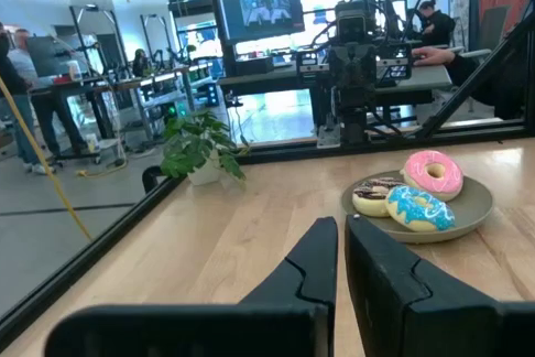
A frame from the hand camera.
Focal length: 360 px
Question: The larger blue donut located at (x=418, y=212) — how long is it?
(1) 4cm
(2) 8cm
(3) 2cm
(4) 1cm
Answer: 2

Question: How far does the camera sit from the grey plate?
(1) 45cm
(2) 69cm
Answer: 1

